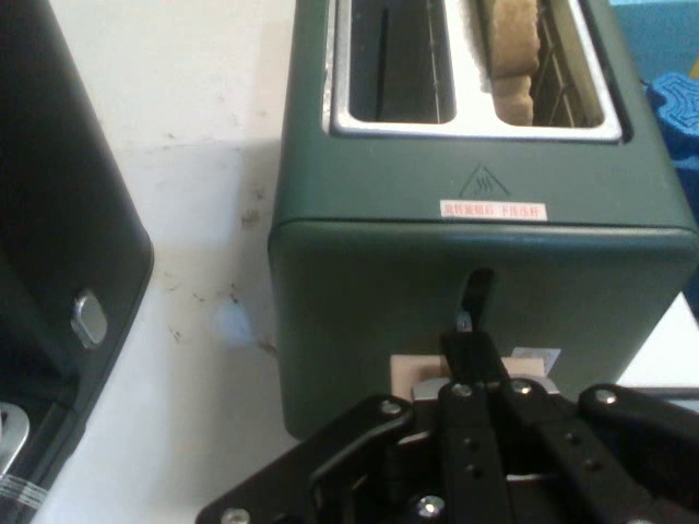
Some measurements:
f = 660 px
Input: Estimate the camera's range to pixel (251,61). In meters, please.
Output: ~0.479 meters
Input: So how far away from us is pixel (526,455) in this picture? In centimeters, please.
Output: ~12.7 centimeters
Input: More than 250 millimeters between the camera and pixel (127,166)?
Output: yes
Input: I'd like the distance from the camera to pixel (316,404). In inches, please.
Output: ~10.6 inches
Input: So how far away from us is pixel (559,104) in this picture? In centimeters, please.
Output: ~24.8 centimeters
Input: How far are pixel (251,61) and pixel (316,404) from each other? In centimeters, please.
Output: ~29.7 centimeters
